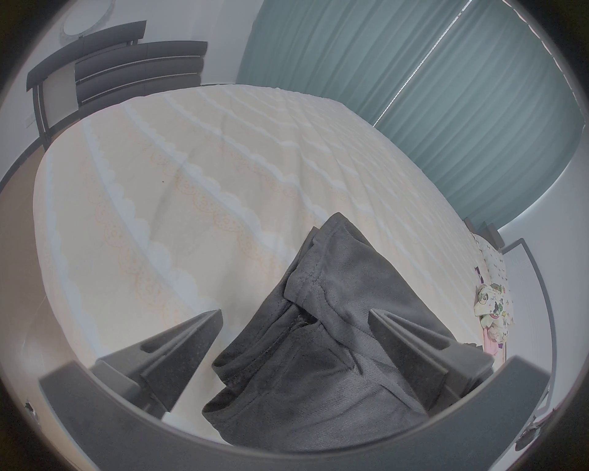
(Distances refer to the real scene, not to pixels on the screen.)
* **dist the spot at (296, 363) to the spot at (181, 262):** 105 millimeters.
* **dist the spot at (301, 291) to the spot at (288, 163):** 165 millimeters.
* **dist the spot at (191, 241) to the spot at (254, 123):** 235 millimeters.
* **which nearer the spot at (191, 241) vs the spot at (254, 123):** The spot at (191, 241).
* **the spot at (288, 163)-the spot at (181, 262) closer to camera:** The spot at (181, 262).
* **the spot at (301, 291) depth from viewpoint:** 117 millimeters.
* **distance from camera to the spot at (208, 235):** 115 millimeters.
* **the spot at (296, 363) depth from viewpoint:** 90 millimeters.
